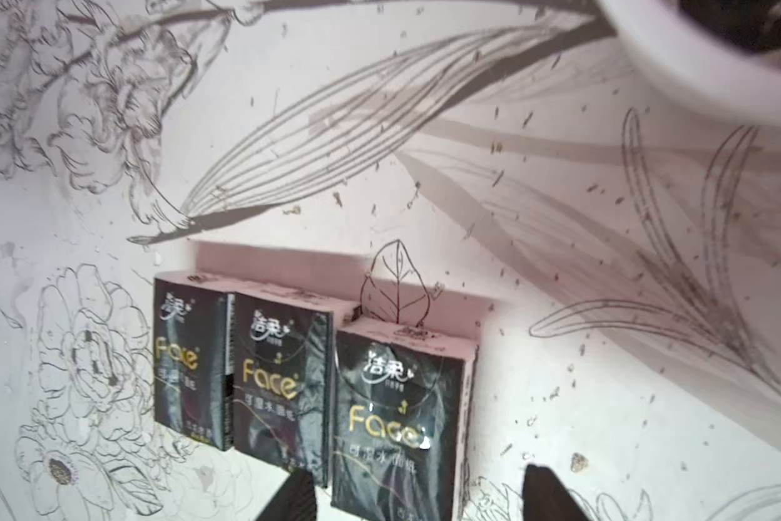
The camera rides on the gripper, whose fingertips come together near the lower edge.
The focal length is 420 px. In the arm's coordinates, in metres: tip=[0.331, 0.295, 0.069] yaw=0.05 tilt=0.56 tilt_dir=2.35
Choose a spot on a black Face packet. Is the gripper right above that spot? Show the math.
Black Face packet: pixel (402, 399)
Spot straight below the gripper: (487, 397)
Gap right in the picture ≈ -0.023 m
Gap up in the picture ≈ 0.003 m
Picture right, in the arm's axes = (cos(yaw), sin(yaw)) = (cos(0.05), sin(0.05)) = (0.999, 0.050)
Picture up, in the arm's axes = (-sin(yaw), cos(yaw)) = (-0.050, 0.999)
Move = gap right × picture right + gap up × picture up = -0.023 × (0.999, 0.050) + 0.003 × (-0.050, 0.999) = (-0.023, 0.002) m
Target = tip + move = (0.331, 0.295) + (-0.023, 0.002) = (0.308, 0.297) m
Distance to move = √((-0.023)² + 0.002²) = 0.023 m
Lined up (within 0.02 m)? 0.023 ≥ 0.02, so no
